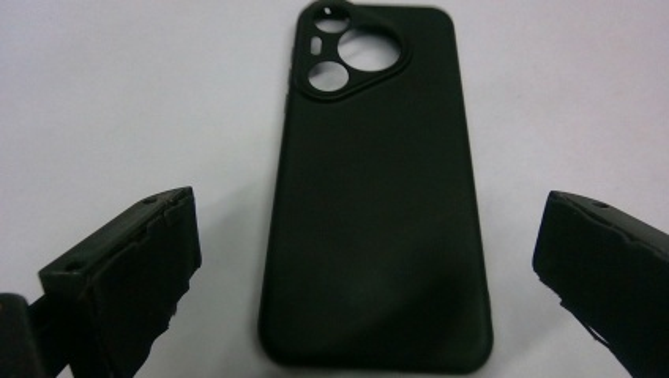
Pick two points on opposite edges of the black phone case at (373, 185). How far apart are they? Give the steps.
Physical size: about 7.3 cm
Edge pixels: (278, 181), (474, 190)
Size in pixels = sqrt((474 - 278)^2 + (190 - 181)^2) = 196 px
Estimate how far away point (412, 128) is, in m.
0.137
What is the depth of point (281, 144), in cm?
13.8
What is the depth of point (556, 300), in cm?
12.1
